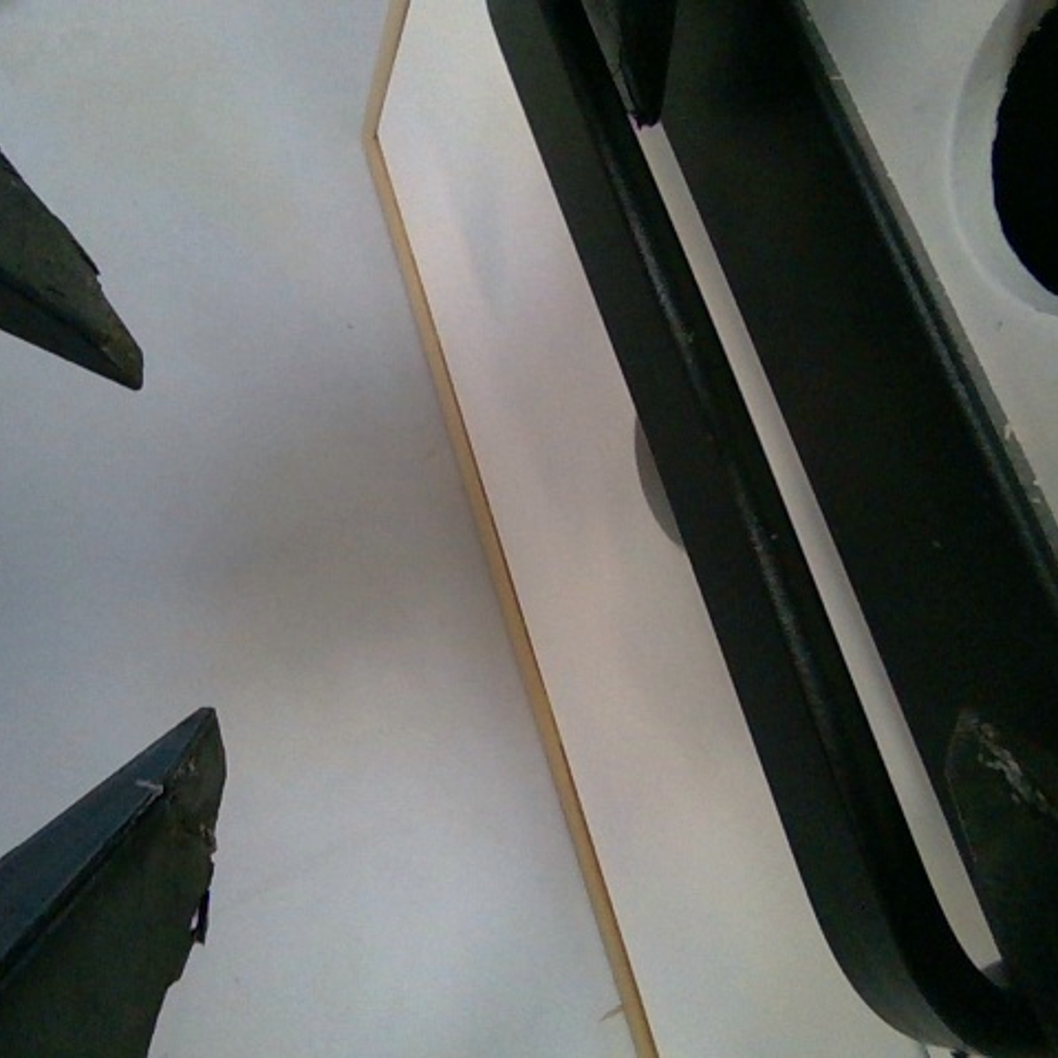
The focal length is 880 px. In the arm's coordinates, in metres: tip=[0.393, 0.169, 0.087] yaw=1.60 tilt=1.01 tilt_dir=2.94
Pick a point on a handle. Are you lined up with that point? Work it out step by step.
Handle: at (765, 552)
Where the gripper would land if lowered straight down: (333, 853)
Error right in the image ≈ 0.013 m
Error up in the image ≈ 0.016 m
Image right, in the arm's axes = (cos(yaw), sin(yaw)) = (cos(1.60), sin(1.60)) = (-0.029, 1.000)
Image up, in the arm's axes = (-sin(yaw), cos(yaw)) = (-1.000, -0.029)
Move = error right × image right + error up × image up = 0.013 × (-0.029, 1.000) + 0.016 × (-1.000, -0.029) = (-0.016, 0.013) m
Target = tip + move = (0.393, 0.169) + (-0.016, 0.013) = (0.377, 0.182) m
Distance to move = √((-0.016)² + 0.013²) = 0.021 m
Lined up (within 0.02 m)? 0.021 ≥ 0.02, so no
